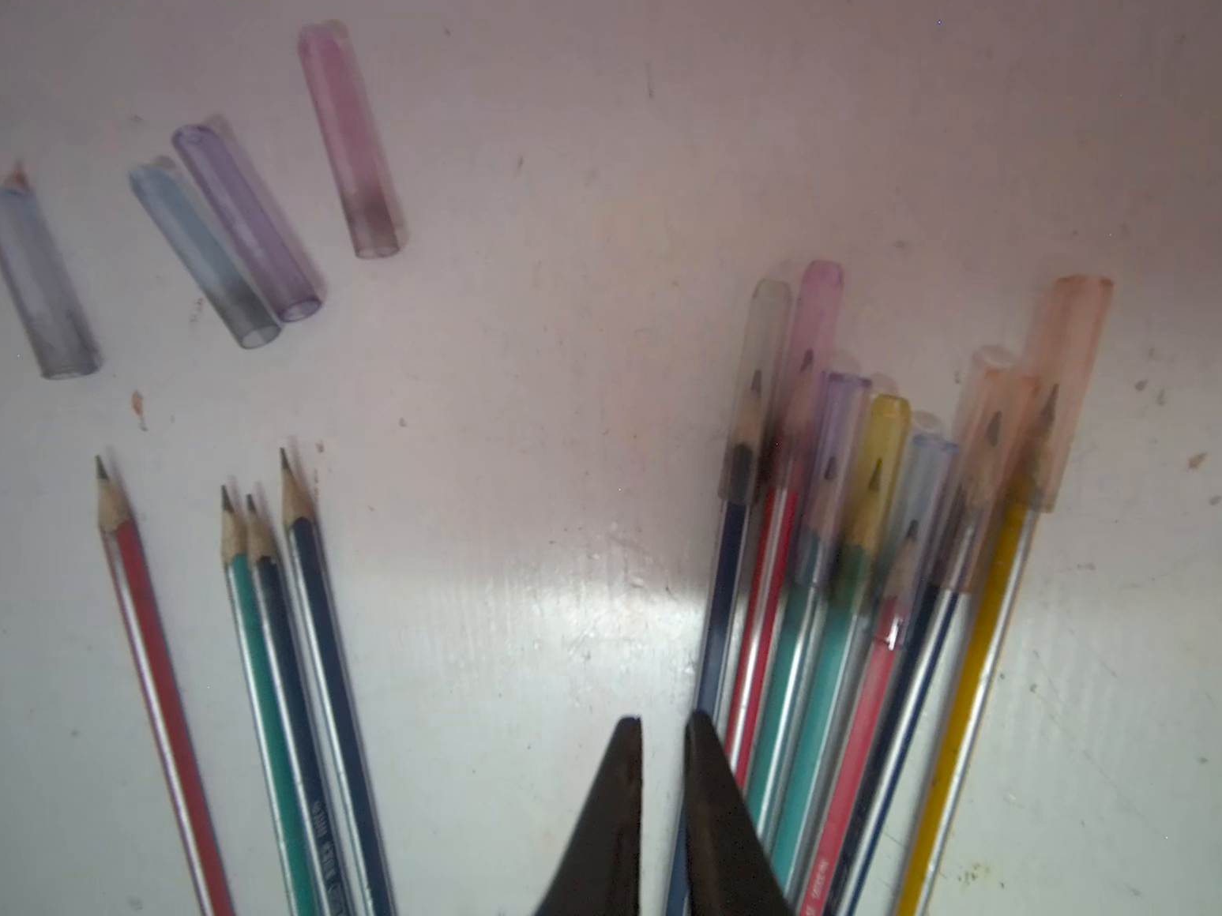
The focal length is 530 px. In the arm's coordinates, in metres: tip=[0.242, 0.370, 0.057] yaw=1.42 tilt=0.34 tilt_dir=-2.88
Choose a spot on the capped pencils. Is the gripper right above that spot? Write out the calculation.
Capped pencils: at (849, 598)
Where the gripper would land: (674, 737)
Gap right in the image: about 0.037 m
Gap up in the image: about 0.009 m
Image right, in the arm's axes = (cos(yaw), sin(yaw)) = (cos(1.42), sin(1.42)) = (0.150, 0.989)
Image up, in the arm's axes = (-sin(yaw), cos(yaw)) = (-0.989, 0.150)
Move = gap right * image right + gap up * image up = 0.037 * (0.150, 0.989) + 0.009 * (-0.989, 0.150) = (-0.003, 0.038) m
New position = tip + move = (0.242, 0.370) + (-0.003, 0.038) = (0.239, 0.408) m
Distance to move = sqrt((-0.003)^2 + 0.038^2) = 0.038 m
Lined up (within 0.02 m)? 0.038 >= 0.02, so no
